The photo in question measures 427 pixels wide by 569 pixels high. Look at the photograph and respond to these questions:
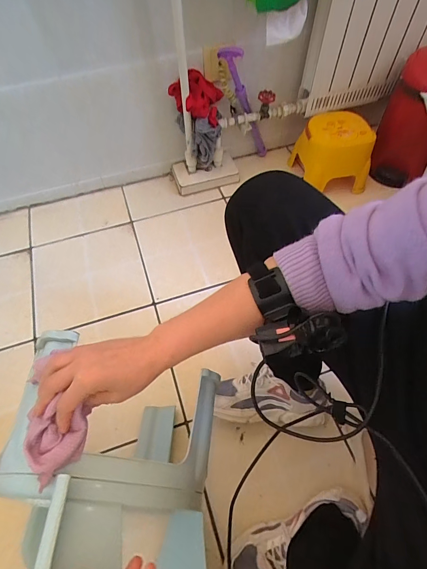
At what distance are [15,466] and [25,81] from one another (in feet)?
2.779

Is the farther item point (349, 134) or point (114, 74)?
point (349, 134)

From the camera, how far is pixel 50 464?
33.6 cm

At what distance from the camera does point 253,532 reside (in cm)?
57.4

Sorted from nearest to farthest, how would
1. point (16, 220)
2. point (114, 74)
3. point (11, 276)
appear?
1. point (114, 74)
2. point (11, 276)
3. point (16, 220)

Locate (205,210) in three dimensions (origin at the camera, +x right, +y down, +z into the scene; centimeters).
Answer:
(-2.6, -24.7, 105.8)

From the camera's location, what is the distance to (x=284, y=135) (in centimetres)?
111.8

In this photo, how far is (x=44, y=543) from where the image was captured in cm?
29.9

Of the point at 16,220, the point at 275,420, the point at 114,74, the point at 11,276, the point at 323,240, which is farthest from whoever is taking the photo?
the point at 16,220

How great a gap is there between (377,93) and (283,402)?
1.053 metres

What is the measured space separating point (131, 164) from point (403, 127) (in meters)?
0.826

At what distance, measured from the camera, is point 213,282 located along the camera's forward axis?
88.9cm

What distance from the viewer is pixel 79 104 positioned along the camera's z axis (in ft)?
2.787

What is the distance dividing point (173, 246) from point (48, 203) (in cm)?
48.3

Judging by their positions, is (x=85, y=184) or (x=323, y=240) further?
(x=85, y=184)

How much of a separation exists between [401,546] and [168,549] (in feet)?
1.621

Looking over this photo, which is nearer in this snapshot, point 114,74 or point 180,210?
point 114,74

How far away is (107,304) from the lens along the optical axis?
2.845 feet

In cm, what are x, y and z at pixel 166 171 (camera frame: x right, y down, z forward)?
(-16.3, -39.0, 109.5)

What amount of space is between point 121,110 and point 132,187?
25.1 centimetres

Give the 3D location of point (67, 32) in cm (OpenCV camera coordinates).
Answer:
(-32.4, -56.0, 70.5)

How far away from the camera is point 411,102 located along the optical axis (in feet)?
2.724

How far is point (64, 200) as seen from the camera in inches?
40.88
